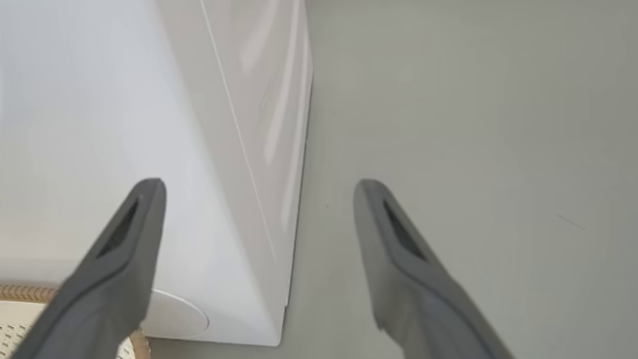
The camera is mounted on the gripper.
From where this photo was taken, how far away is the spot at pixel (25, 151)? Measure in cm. 25.6 centimeters.
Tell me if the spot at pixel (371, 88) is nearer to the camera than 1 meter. Yes.
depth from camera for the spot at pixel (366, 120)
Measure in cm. 68.2 centimeters.
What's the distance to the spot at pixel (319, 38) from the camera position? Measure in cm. 84.0 centimeters.
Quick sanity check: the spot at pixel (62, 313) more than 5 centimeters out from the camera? Yes.
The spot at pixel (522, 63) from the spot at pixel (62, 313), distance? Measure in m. 0.765 meters.
